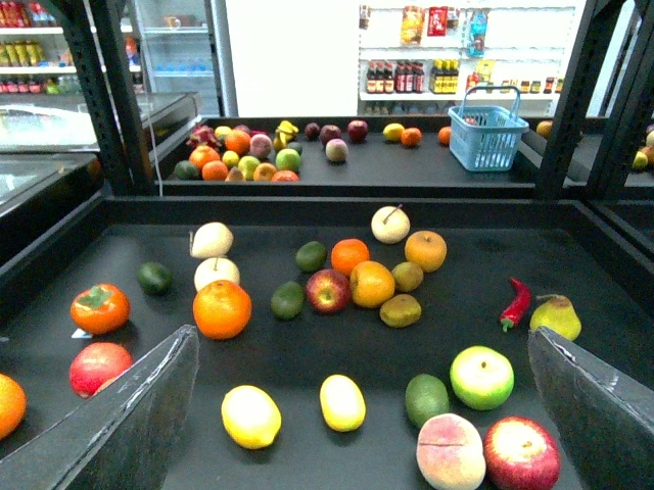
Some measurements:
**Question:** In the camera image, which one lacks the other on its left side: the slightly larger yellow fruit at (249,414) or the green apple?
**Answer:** The slightly larger yellow fruit

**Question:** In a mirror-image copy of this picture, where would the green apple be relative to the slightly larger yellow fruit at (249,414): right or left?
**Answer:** Left

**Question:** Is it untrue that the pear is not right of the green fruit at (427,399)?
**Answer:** Yes

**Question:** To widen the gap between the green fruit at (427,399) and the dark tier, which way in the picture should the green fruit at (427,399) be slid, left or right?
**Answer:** Right

